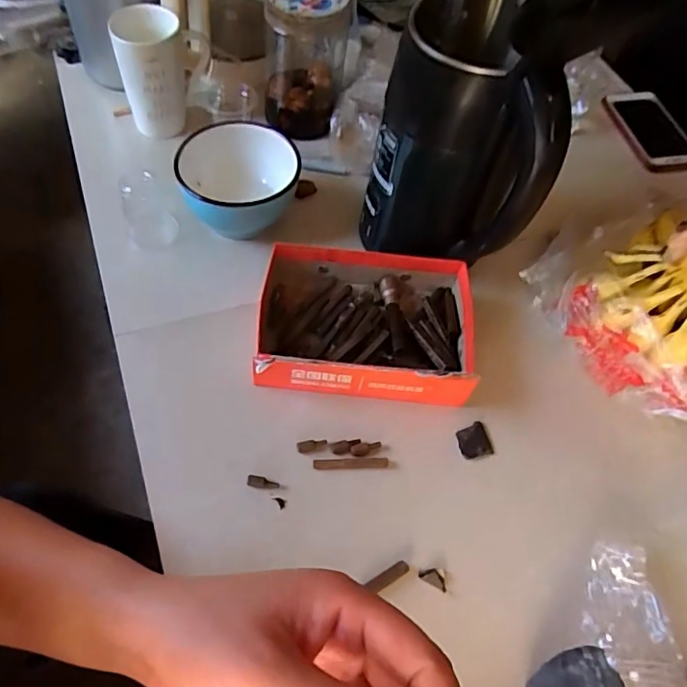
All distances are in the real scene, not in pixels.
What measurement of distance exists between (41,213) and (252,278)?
88.2 centimetres

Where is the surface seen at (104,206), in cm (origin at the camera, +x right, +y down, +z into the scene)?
(-29.7, -16.5, 65.5)

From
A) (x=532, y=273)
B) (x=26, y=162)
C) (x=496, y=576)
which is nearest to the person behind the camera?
(x=496, y=576)

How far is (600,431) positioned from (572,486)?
0.065 meters

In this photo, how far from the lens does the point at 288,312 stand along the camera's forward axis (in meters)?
0.596

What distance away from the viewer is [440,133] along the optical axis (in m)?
0.531

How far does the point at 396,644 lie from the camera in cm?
18.7

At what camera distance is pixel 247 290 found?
23.57 inches

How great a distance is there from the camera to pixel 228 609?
0.611 ft

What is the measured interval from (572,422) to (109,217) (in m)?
0.561

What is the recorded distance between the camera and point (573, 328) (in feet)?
1.819

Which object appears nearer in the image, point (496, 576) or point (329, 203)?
point (496, 576)

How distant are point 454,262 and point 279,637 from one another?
472 mm

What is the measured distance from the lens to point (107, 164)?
0.720m

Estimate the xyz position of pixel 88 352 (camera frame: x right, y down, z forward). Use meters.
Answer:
(-0.534, 0.022, 1.061)

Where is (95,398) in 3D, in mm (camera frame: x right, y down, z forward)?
(-484, 110, 982)

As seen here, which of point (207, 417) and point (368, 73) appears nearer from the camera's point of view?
point (207, 417)

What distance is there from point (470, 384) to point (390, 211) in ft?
0.689

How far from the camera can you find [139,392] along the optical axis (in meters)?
0.538

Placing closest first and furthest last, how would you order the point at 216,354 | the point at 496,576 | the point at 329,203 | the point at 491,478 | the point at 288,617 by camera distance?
the point at 288,617, the point at 496,576, the point at 491,478, the point at 216,354, the point at 329,203

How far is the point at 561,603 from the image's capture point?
46.4cm

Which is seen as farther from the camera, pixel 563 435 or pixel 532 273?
pixel 532 273

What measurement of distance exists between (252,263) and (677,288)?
404mm
